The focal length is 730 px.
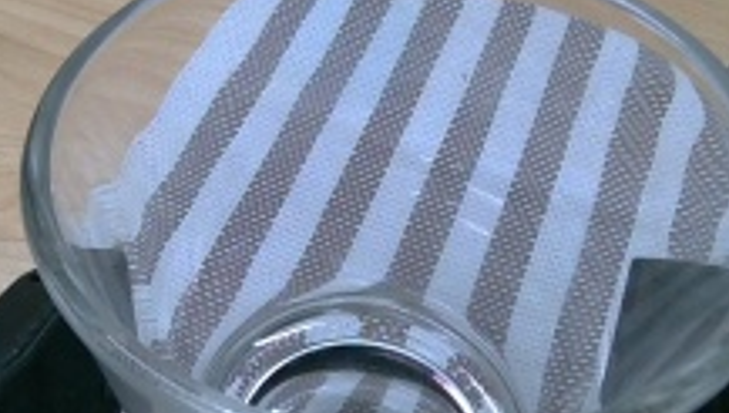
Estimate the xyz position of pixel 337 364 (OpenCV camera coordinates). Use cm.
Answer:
(-0.5, 2.9, 13.4)

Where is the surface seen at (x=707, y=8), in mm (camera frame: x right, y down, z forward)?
(107, -61, 243)

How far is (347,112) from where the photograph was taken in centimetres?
10.2

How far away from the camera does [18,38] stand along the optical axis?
0.761ft

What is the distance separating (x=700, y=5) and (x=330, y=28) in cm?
18.9

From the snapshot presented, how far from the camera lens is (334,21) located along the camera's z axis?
9.5cm

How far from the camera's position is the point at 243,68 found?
0.094m

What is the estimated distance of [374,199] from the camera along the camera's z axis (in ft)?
0.375

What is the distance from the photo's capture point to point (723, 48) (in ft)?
0.762

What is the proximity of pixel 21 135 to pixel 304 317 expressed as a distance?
12.3cm

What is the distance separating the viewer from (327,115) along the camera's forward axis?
0.334 ft

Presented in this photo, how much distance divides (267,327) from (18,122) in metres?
0.126

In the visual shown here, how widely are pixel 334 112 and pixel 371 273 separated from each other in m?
0.036

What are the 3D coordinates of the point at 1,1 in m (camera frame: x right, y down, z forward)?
(-0.122, -0.069, 0.243)

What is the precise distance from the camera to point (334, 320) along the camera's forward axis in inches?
5.22

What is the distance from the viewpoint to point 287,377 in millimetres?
131
